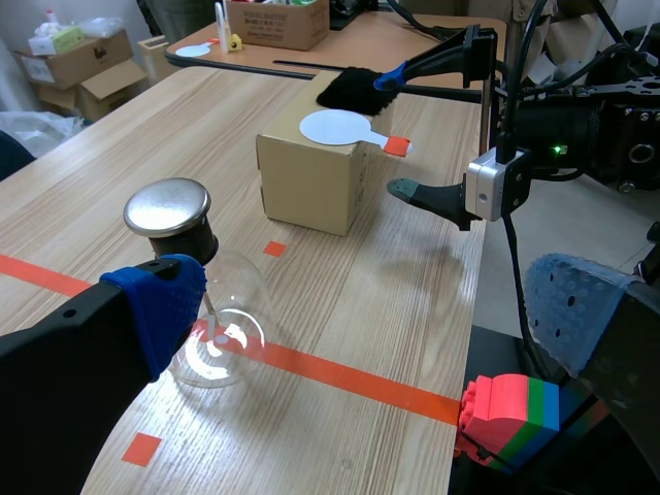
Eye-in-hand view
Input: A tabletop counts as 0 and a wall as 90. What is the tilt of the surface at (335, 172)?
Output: 90°
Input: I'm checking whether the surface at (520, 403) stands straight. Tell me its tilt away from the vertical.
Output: 71°
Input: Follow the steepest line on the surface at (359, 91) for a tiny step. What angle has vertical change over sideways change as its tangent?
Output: 9°
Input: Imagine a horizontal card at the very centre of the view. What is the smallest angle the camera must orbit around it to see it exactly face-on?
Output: 46°
